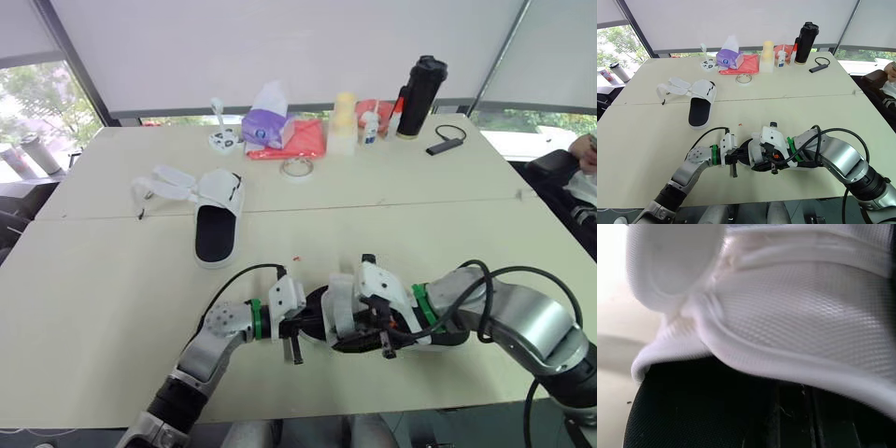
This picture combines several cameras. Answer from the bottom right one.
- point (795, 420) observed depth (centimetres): 6.2
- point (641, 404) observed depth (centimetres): 8.8
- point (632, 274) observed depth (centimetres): 8.0
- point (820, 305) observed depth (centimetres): 7.3
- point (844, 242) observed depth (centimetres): 8.7
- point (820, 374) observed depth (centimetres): 6.2
